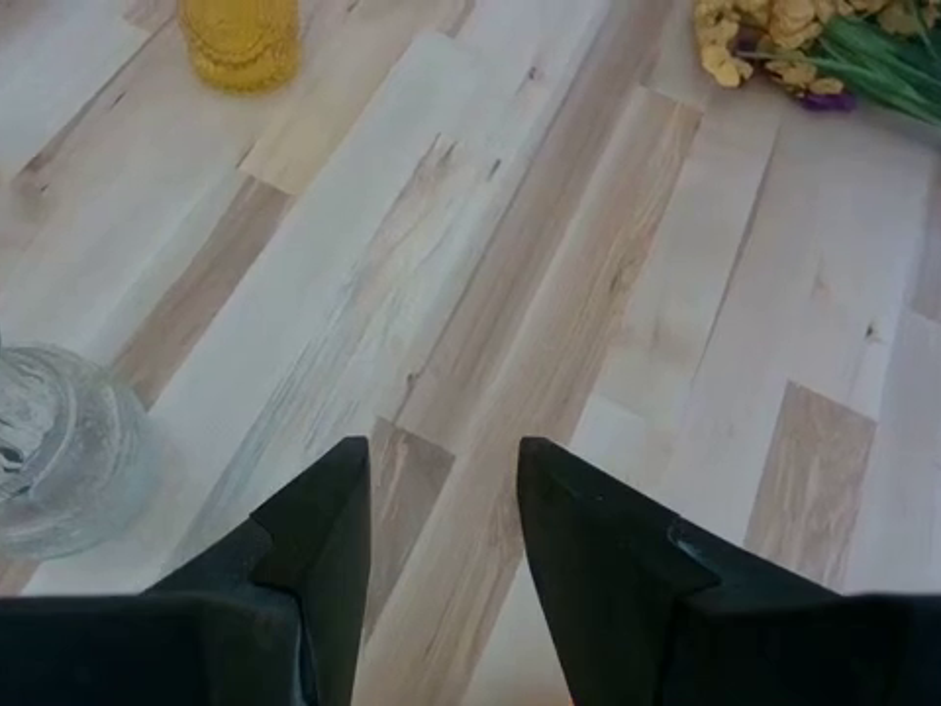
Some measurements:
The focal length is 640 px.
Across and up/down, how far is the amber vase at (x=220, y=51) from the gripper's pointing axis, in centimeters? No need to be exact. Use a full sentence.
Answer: The sideways and vertical offset from the gripper's axis to the amber vase at (x=220, y=51) is 10 centimeters to the left and 9 centimeters up.
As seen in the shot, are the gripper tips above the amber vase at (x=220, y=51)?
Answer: No.
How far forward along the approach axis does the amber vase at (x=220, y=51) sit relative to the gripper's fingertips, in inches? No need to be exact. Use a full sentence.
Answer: Ignoring sideways offset, the amber vase at (x=220, y=51) is ahead of the fingertips along the tool axis by 11 inches.
